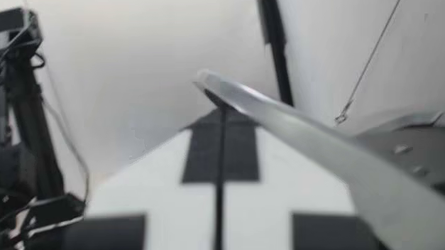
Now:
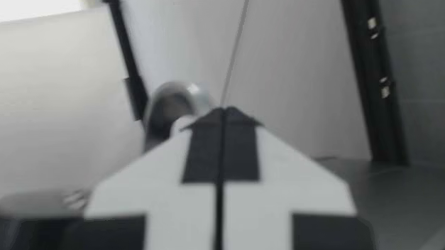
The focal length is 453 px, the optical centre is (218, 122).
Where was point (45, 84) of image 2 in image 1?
[168, 6]
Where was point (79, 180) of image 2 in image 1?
[197, 108]
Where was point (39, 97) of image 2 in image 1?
[161, 19]
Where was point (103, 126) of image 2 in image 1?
[225, 53]
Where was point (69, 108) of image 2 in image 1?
[190, 32]
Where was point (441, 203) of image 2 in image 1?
out of view
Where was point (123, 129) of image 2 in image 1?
[244, 57]
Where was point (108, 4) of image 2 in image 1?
out of view
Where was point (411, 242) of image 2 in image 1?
out of view
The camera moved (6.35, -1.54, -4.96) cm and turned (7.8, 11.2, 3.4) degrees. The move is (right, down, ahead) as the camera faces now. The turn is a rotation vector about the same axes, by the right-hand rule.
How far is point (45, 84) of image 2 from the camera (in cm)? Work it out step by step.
In image 1: (168, 6)
Lens distortion: small
With the camera's turn undone = (168, 6) rotated by (-7.8, -11.2, -3.4) degrees = (72, 72)
Disparity in x = 72 − 45 = 27 px
Pixels from centre = 72 − 218 = -146 px
Depth = (focal length × move right − pixels from centre × move ahead) ÷ disparity = (453 × 6.35 − (-146) × (-4.96)) ÷ 27 = (2876.55 − 724.16) ÷ 27 = 2152.39 ÷ 27 = 79.7 cm
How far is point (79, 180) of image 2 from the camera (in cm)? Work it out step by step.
In image 1: (197, 108)
Lens distortion: small
With the camera's turn undone = (197, 108) rotated by (-7.8, -11.2, -3.4) degrees = (107, 175)
Disparity in x = 107 − 79 = 28 px
Pixels from centre = 107 − 218 = -111 px
Depth = (focal length × move right − pixels from centre × move ahead) ÷ disparity = (453 × 6.35 − (-111) × (-4.96)) ÷ 28 = (2876.55 − 550.56) ÷ 28 = 2325.99 ÷ 28 = 83.1 cm
